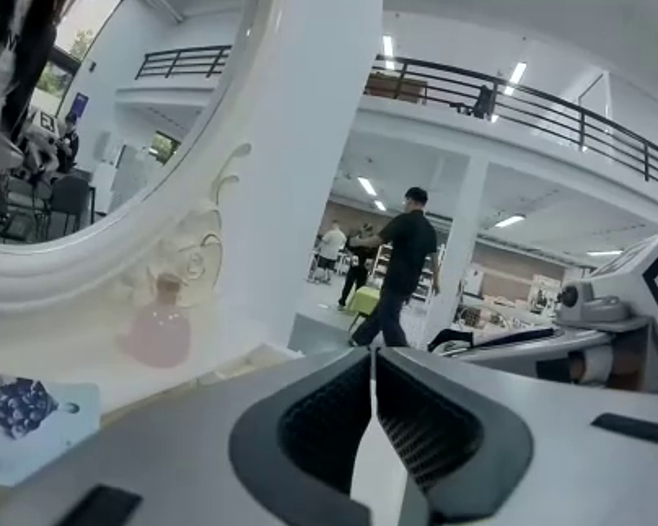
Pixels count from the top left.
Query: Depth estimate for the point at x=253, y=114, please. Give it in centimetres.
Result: 39.1
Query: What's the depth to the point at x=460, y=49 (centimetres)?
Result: 291.7
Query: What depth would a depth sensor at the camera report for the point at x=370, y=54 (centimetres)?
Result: 84.5
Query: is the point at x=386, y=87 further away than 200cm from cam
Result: yep
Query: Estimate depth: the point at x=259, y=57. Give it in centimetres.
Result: 33.2
